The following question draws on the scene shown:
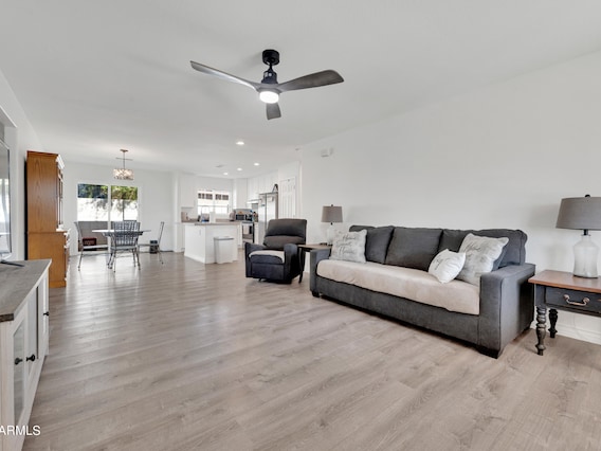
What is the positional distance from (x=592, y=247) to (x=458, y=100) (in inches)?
79.8

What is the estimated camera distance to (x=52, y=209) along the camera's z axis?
426cm

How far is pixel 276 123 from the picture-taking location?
173 inches

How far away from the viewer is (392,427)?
1.51 metres

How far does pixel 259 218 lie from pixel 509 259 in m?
6.93

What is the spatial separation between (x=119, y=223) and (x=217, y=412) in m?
5.71

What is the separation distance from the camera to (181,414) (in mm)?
1585

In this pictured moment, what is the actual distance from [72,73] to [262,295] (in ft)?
10.5

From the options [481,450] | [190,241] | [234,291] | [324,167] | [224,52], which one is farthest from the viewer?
[190,241]

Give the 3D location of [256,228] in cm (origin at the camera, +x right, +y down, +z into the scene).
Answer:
(-139, 8, 915)

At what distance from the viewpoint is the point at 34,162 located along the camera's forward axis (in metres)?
4.15

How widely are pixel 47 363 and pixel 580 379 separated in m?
3.74

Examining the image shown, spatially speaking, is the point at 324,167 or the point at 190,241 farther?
the point at 190,241

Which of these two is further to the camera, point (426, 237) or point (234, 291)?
point (234, 291)

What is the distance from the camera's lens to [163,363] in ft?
6.99

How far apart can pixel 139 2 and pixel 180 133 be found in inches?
124

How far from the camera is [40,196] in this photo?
165 inches

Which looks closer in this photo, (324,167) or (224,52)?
(224,52)

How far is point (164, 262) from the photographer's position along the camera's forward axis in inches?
273

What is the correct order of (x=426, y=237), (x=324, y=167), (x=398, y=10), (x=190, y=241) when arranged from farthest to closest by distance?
(x=190, y=241) → (x=324, y=167) → (x=426, y=237) → (x=398, y=10)

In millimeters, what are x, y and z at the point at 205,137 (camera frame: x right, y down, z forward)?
(-1680, -1570, 5141)

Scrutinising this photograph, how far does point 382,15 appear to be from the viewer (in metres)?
2.05

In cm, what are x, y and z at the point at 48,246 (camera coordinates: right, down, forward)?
(-367, 30, 424)
